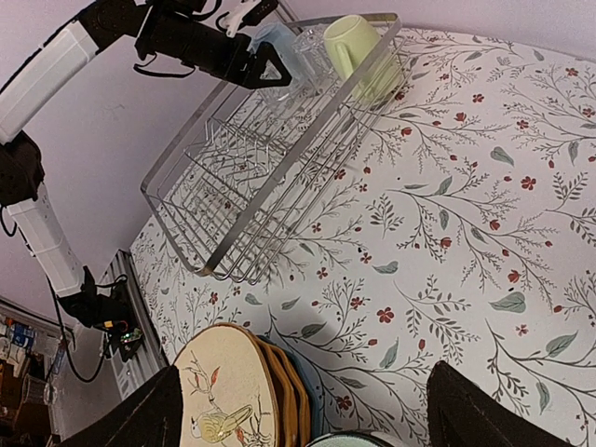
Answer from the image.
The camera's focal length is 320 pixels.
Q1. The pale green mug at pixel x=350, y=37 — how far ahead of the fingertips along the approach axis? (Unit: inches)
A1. Approximately 13.1 inches.

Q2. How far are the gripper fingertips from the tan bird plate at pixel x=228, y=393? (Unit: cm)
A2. 23.6 centimeters from the fingertips.

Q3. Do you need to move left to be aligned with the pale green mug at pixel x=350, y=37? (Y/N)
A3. N

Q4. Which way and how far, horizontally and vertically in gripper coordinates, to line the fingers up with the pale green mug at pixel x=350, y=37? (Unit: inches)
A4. Move 2.4 inches right and 5.7 inches up.

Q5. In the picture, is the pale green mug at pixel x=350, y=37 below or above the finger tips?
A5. The pale green mug at pixel x=350, y=37 appears above the finger tips in the picture.

